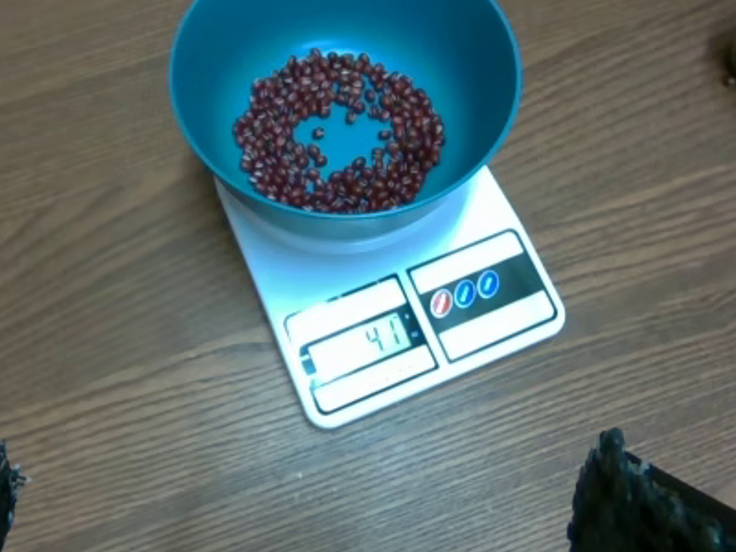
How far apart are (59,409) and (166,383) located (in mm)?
60

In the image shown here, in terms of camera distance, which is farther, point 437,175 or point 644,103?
point 644,103

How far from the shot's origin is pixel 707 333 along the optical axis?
358 mm

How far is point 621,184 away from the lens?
1.276 feet

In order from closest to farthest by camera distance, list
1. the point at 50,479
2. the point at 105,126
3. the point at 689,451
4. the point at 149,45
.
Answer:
the point at 50,479 < the point at 689,451 < the point at 105,126 < the point at 149,45

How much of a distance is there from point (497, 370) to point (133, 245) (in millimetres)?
224

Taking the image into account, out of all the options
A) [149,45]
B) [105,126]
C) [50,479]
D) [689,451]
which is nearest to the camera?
[50,479]

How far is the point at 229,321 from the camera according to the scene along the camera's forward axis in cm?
33.7

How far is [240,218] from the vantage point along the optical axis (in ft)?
1.104

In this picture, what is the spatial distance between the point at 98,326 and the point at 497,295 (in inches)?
8.89

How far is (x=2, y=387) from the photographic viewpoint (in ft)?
1.029

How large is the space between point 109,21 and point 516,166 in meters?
0.303

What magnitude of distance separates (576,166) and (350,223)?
190 millimetres

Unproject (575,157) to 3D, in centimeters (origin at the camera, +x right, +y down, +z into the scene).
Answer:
(13.0, -7.6, 39.4)

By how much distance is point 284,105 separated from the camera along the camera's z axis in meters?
0.339

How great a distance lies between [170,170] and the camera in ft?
1.213

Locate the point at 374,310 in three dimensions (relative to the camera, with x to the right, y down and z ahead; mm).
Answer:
(3, 18, 326)

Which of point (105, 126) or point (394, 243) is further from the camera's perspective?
point (105, 126)

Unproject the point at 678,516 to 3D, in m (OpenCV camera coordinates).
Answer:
(0.038, 0.030, 0.079)

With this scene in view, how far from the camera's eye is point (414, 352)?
0.323 metres

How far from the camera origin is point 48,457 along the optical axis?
303mm

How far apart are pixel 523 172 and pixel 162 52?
0.258m

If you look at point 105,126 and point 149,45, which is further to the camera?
point 149,45
